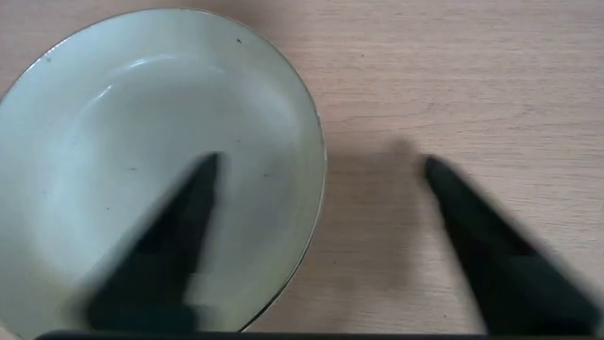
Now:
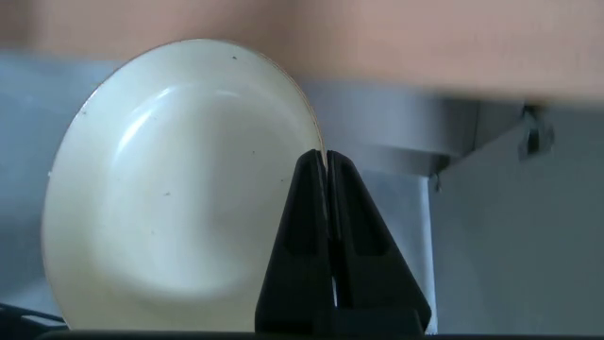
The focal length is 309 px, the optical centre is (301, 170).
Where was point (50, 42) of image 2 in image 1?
out of view
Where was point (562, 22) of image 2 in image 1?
out of view
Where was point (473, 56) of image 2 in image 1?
out of view
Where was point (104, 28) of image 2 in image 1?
out of view
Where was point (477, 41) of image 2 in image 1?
out of view
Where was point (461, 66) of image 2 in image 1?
out of view
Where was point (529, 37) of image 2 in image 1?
out of view
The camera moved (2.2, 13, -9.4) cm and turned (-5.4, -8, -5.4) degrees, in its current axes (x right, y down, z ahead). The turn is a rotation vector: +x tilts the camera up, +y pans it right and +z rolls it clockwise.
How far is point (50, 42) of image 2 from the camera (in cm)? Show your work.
Same point in image 1: out of view, so can't triangulate
Depth by eye ≈ 25.6 cm
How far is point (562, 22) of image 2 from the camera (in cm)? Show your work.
Same point in image 1: out of view, so can't triangulate
Depth by eye ≈ 17.3 cm
